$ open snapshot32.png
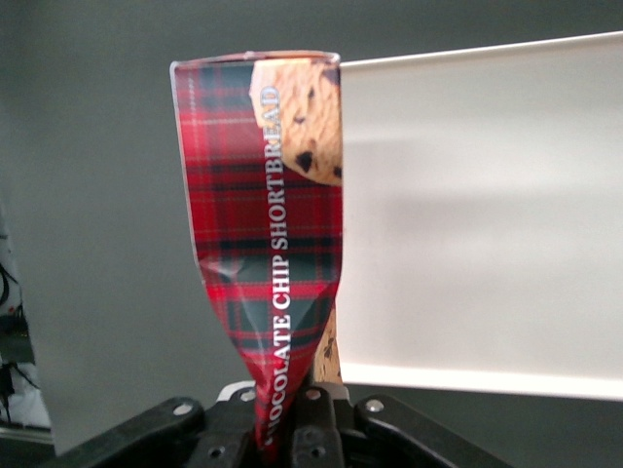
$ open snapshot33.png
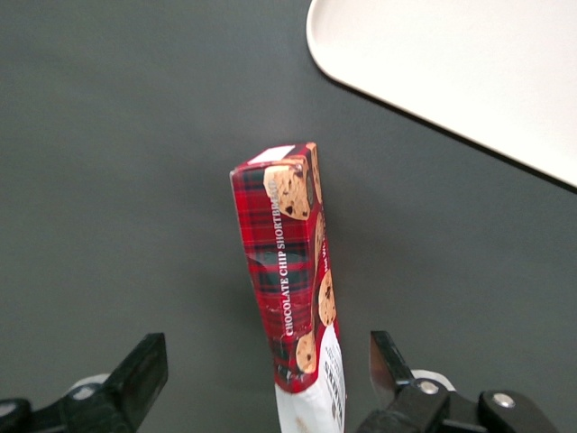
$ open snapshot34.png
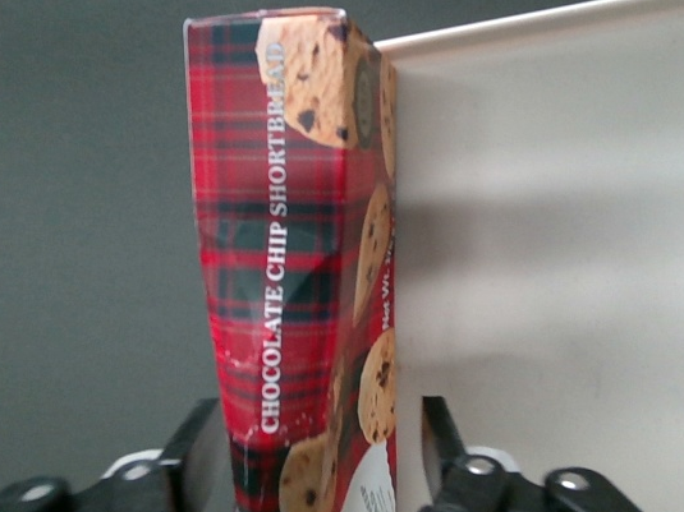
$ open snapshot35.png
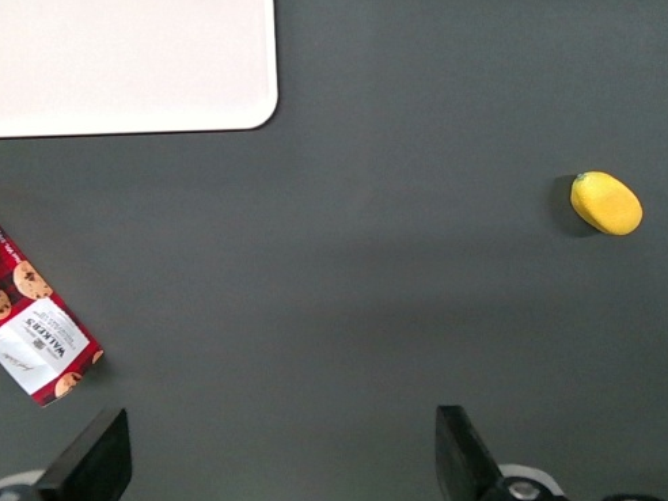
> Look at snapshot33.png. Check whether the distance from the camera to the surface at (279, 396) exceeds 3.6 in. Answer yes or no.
yes
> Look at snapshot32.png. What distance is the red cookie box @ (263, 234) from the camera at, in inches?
The red cookie box @ (263, 234) has a depth from the camera of 3.7 in.
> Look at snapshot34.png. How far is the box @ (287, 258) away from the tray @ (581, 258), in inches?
As the crow flies, the box @ (287, 258) to the tray @ (581, 258) is 4.0 in.
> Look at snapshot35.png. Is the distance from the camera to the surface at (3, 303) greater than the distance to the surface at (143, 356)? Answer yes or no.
no
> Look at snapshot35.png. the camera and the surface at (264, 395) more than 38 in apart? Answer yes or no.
no
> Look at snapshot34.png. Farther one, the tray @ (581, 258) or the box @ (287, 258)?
For the tray @ (581, 258) versus the box @ (287, 258), the deeper object is the tray.
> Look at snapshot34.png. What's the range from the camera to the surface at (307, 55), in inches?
The surface at (307, 55) sits 3.7 in from the camera.
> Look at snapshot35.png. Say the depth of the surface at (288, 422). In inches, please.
Looking through the camera, the surface at (288, 422) is about 24.2 in away.
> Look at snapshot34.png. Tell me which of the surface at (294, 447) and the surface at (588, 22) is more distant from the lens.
Between the surface at (294, 447) and the surface at (588, 22), the more distant from the lens is the surface at (588, 22).
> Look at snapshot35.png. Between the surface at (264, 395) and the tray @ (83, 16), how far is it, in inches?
The 3D distance between the tray @ (83, 16) and the surface at (264, 395) comes to 17.1 in.
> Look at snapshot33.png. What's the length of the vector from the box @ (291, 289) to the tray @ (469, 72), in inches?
The tray @ (469, 72) lies at a distance from the box @ (291, 289) of about 6.6 in.
